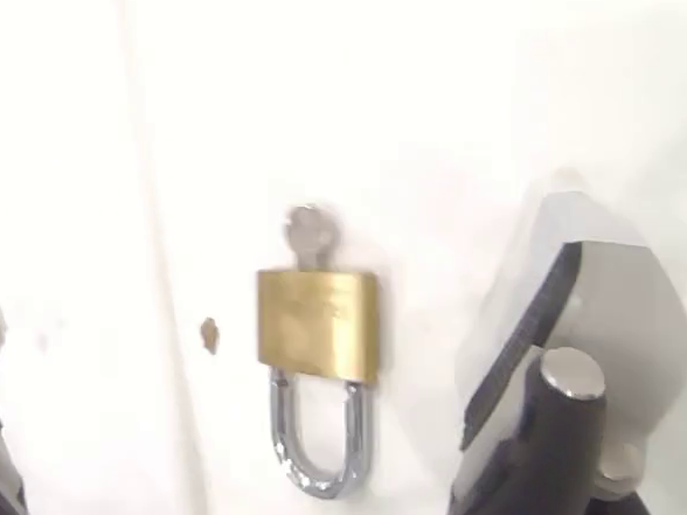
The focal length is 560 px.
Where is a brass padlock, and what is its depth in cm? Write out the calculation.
Position in the image: (317, 313)
Endpoints: (318, 209), (318, 496)
Span in pixels = 496 - 209 = 287 px
Actual span ≈ 9.8 cm
Depth = focal length × actual span / span in pixels = 560 × 9.8 / 287 = 19.1 cm
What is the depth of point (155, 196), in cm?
24.9
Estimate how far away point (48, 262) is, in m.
0.31
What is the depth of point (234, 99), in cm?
21.7
